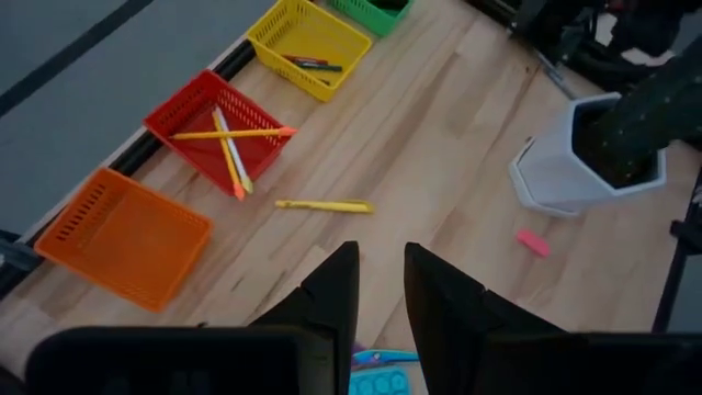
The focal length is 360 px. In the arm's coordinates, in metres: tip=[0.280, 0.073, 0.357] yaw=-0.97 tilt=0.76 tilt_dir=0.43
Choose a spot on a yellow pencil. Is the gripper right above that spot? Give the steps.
Yellow pencil: pixel (286, 131)
Where the gripper would land: (315, 328)
Offset right in the picture ≈ -0.051 m
Offset up in the picture ≈ 0.230 m
Picture right, in the arm's axes = (cos(yaw), sin(yaw)) = (cos(-0.97), sin(-0.97)) = (0.565, -0.825)
Picture up, in the arm's axes = (-sin(yaw), cos(yaw)) = (0.825, 0.565)
Move = offset right * picture right + offset up * picture up = -0.051 * (0.565, -0.825) + 0.230 * (0.825, 0.565) = (0.161, 0.172) m
Target = tip + move = (0.280, 0.073) + (0.161, 0.172) = (0.441, 0.245) m
Distance to move = sqrt(0.161^2 + 0.172^2) = 0.236 m
Lined up (within 0.02 m)? 0.236 >= 0.02, so no
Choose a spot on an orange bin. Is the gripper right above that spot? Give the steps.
Orange bin: pixel (127, 237)
Where the gripper would land: (315, 328)
Offset right in the picture ≈ -0.239 m
Offset up in the picture ≈ 0.103 m
Picture right, in the arm's axes = (cos(yaw), sin(yaw)) = (cos(-0.97), sin(-0.97)) = (0.565, -0.825)
Picture up, in the arm's axes = (-sin(yaw), cos(yaw)) = (0.825, 0.565)
Move = offset right * picture right + offset up * picture up = -0.239 * (0.565, -0.825) + 0.103 * (0.825, 0.565) = (-0.050, 0.255) m
Target = tip + move = (0.280, 0.073) + (-0.050, 0.255) = (0.230, 0.328) m
Distance to move = sqrt((-0.050)^2 + 0.255^2) = 0.260 m
Lined up (within 0.02 m)? 0.260 >= 0.02, so no
